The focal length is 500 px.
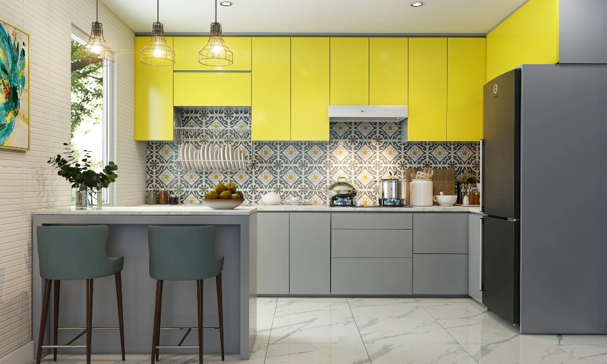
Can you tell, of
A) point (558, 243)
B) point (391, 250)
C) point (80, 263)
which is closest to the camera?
point (80, 263)

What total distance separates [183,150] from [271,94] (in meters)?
1.04

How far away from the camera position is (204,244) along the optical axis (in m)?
2.85

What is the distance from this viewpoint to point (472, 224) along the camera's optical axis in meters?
4.51

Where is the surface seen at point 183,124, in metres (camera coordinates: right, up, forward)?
(-1.28, 0.61, 5.27)

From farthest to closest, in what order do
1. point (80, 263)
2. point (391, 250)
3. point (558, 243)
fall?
point (391, 250), point (558, 243), point (80, 263)

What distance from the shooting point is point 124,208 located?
3334 millimetres

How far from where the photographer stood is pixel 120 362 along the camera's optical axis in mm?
3008

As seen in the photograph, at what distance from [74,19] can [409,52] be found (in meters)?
3.06

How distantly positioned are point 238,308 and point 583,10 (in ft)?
10.5

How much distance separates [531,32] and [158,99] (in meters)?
3.43

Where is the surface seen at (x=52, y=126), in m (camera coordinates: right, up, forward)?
(-1.67, 0.37, 3.28)

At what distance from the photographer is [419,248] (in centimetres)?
468

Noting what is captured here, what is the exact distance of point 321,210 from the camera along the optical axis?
184 inches

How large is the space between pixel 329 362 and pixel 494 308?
163cm

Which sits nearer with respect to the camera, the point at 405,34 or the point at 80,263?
the point at 80,263

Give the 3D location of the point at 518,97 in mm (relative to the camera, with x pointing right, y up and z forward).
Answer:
(1539, 605, 3563)

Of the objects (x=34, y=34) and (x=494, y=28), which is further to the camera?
(x=494, y=28)

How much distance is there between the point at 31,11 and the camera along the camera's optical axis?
303 cm

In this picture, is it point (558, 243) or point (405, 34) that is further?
point (405, 34)

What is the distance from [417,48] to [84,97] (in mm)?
3142

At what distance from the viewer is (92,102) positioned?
4118 mm

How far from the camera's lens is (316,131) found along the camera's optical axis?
495cm
